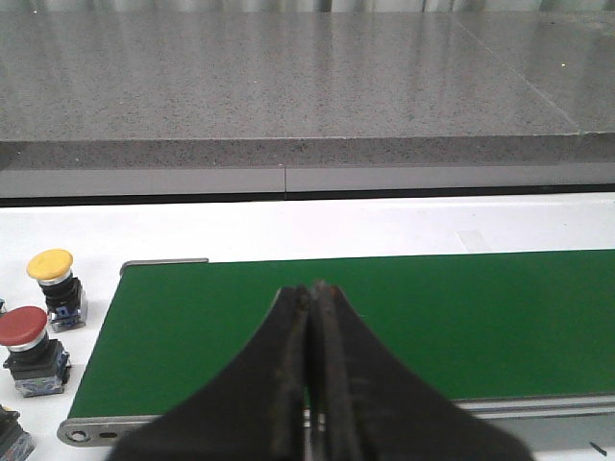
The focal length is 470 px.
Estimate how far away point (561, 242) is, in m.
0.576
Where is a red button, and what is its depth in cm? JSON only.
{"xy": [22, 324], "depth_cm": 36.9}
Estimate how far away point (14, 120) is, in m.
0.609
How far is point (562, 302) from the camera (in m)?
0.401
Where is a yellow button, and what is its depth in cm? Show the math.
Position in the image: (50, 264)
Endpoints: (28, 264), (71, 264)
Span in pixels = 71 - 28 = 43 px
True span ≈ 3.7 cm
Distance from the camera = focal length × true span / span in pixels = 470 × 3.7 / 43 = 40.4 cm
